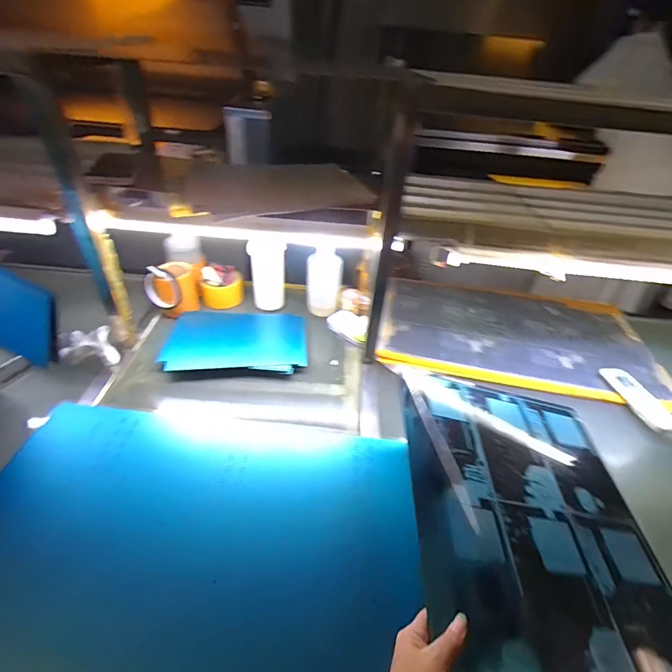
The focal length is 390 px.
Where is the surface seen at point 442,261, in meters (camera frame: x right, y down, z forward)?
(0.187, -0.130, 0.680)

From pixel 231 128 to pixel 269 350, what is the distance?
103.2cm

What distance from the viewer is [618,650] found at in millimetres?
425

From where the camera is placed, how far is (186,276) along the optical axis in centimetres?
83.7

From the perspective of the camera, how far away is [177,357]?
741 millimetres

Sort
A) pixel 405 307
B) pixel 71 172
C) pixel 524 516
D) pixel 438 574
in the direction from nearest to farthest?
pixel 438 574, pixel 524 516, pixel 71 172, pixel 405 307

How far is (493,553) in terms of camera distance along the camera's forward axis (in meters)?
0.46

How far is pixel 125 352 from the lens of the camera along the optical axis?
0.74 m

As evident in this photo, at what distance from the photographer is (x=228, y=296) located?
91.0 centimetres

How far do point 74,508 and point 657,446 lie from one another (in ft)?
3.09

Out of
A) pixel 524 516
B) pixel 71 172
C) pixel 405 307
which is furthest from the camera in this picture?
pixel 405 307

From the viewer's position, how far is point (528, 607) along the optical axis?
0.44 m

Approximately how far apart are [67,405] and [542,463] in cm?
73.7

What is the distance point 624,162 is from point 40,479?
1975mm

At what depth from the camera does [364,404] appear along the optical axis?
705 millimetres

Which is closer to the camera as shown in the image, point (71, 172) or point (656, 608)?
point (656, 608)

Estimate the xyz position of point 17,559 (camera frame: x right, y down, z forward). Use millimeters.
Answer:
(-394, 276, 479)

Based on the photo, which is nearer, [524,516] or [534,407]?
[524,516]

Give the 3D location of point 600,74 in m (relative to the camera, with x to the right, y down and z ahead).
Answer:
(1.010, -0.996, 1.478)

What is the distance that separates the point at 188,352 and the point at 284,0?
1978mm

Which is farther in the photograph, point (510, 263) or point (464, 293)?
point (464, 293)

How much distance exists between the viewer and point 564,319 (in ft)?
3.23
